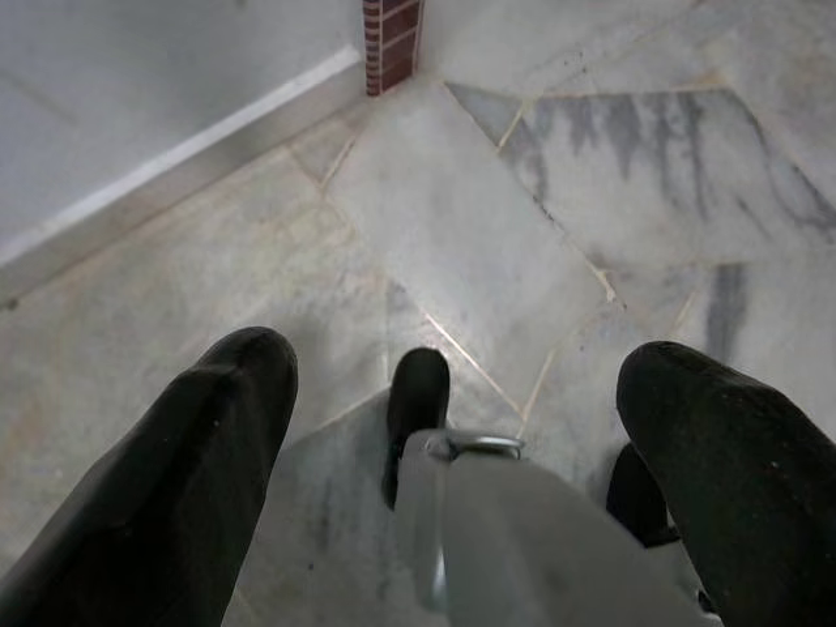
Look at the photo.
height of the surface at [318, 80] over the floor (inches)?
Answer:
around 3.3 inches
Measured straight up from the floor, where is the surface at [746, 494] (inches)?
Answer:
around 23.0 inches
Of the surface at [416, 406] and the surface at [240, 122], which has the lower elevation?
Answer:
the surface at [416, 406]
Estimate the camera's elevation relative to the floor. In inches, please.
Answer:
around 25.6 inches
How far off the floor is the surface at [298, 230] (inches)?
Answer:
around 0.0 inches
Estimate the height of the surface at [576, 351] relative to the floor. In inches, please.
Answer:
around 0.0 inches
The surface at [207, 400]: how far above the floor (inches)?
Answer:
around 22.7 inches
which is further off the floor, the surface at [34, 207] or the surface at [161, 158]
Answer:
the surface at [34, 207]
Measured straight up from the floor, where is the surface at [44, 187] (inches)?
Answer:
around 5.3 inches
